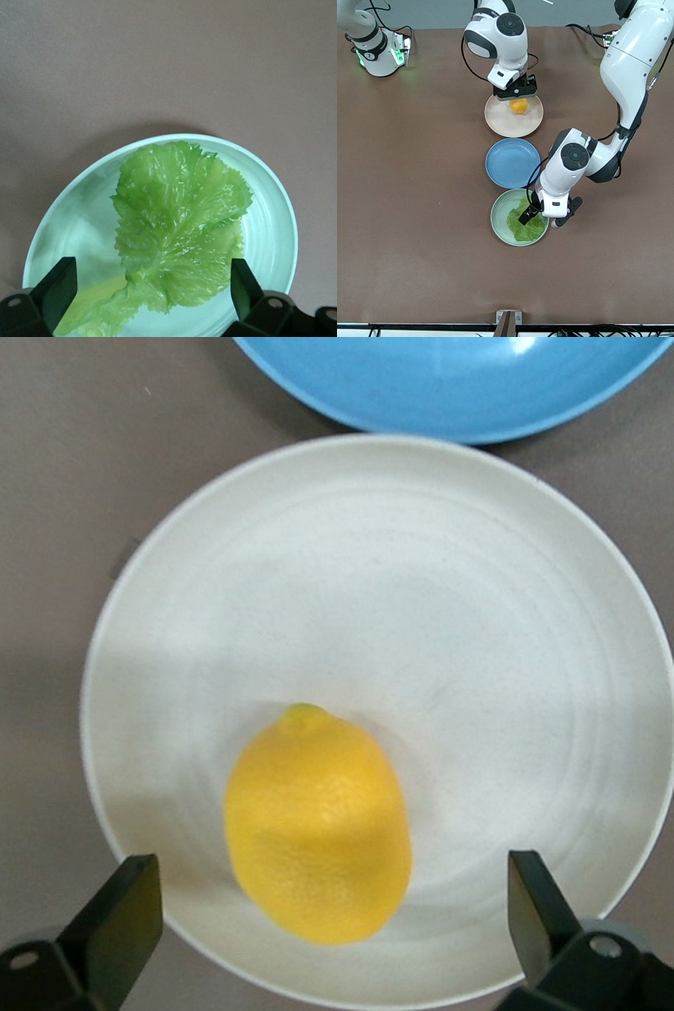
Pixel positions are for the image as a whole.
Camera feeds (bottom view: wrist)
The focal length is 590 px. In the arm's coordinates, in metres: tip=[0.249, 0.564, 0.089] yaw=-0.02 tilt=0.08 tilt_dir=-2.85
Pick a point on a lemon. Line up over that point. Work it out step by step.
Lemon: pixel (320, 826)
Going straight down, the gripper lands at: (342, 831)
Gap right in the image ≈ -0.007 m
Gap up in the image ≈ 0.002 m
Image right, in the arm's axes = (cos(yaw), sin(yaw)) = (cos(-0.02), sin(-0.02)) = (1.000, -0.020)
Image up, in the arm's axes = (-sin(yaw), cos(yaw)) = (0.020, 1.000)
Move = gap right · image right + gap up · image up = -0.007 · (1.000, -0.020) + 0.002 · (0.020, 1.000) = (-0.007, 0.002) m
Target = tip + move = (0.249, 0.564) + (-0.007, 0.002) = (0.242, 0.566) m
Length of the move = √((-0.007)² + 0.002²) = 0.007 m
Already lined up (within 0.02 m)? 0.007 < 0.02, so yes
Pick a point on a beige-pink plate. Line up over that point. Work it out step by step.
Beige-pink plate: pixel (492, 646)
Going straight down, the gripper lands at: (342, 831)
Gap right in the image ≈ 0.053 m
Gap up in the image ≈ 0.050 m
Image right, in the arm's axes = (cos(yaw), sin(yaw)) = (cos(-0.02), sin(-0.02)) = (1.000, -0.020)
Image up, in the arm's axes = (-sin(yaw), cos(yaw)) = (0.020, 1.000)
Move = gap right · image right + gap up · image up = 0.053 · (1.000, -0.020) + 0.050 · (0.020, 1.000) = (0.054, 0.049) m
Target = tip + move = (0.249, 0.564) + (0.054, 0.049) = (0.303, 0.613) m
Length of the move = √(0.054² + 0.049²) = 0.073 m
Already lined up (within 0.02 m)? 0.073 ≥ 0.02, so no
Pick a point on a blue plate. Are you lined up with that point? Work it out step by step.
Blue plate: pixel (462, 357)
Going straight down, the gripper lands at: (342, 831)
Gap right in the image ≈ 0.042 m
Gap up in the image ≈ 0.158 m
Image right, in the arm's axes = (cos(yaw), sin(yaw)) = (cos(-0.02), sin(-0.02)) = (1.000, -0.020)
Image up, in the arm's axes = (-sin(yaw), cos(yaw)) = (0.020, 1.000)
Move = gap right · image right + gap up · image up = 0.042 · (1.000, -0.020) + 0.158 · (0.020, 1.000) = (0.045, 0.157) m
Target = tip + move = (0.249, 0.564) + (0.045, 0.157) = (0.294, 0.721) m
Length of the move = √(0.045² + 0.157²) = 0.163 m
Lined up (within 0.02 m)? 0.163 ≥ 0.02, so no
